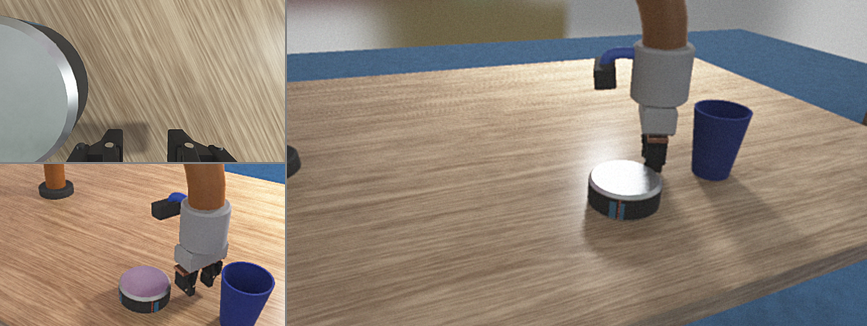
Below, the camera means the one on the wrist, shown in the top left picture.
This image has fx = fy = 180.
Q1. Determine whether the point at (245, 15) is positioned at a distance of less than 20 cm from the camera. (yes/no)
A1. Yes

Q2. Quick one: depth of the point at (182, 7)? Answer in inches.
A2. 4.6 in

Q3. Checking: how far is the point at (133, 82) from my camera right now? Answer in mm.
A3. 124 mm

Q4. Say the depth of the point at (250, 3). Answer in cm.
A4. 12.1 cm

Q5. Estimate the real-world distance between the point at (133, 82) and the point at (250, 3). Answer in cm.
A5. 9.4 cm

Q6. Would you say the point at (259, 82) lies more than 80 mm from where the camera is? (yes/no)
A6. Yes

